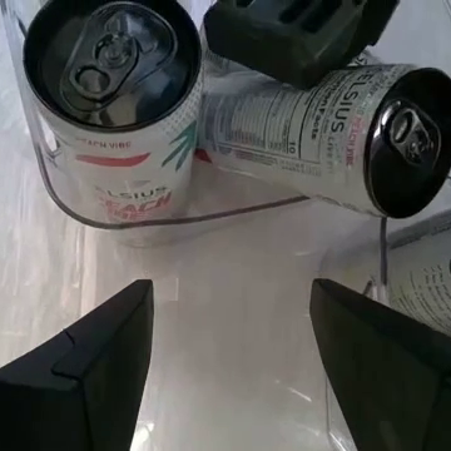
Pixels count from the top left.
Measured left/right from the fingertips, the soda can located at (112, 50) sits 0.037 m left.
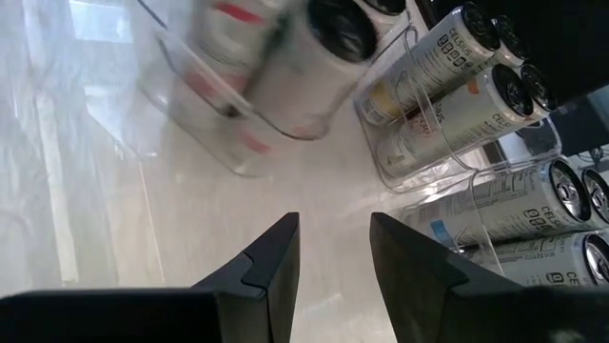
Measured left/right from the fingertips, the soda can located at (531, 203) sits 0.177 m right.
